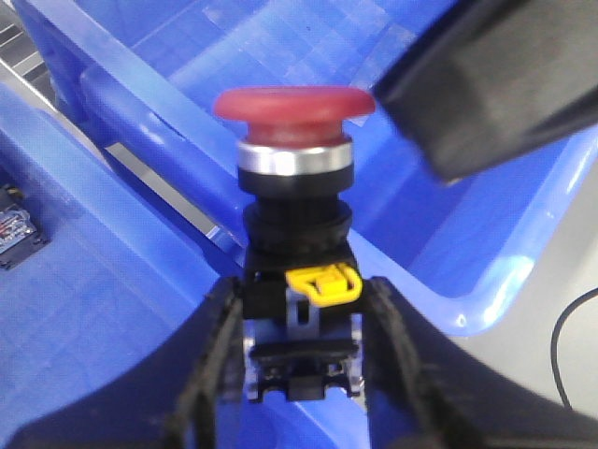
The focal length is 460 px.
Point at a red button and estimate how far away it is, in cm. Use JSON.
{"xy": [285, 116], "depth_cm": 10.5}
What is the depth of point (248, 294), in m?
0.105
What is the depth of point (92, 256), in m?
0.313
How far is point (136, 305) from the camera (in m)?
0.303
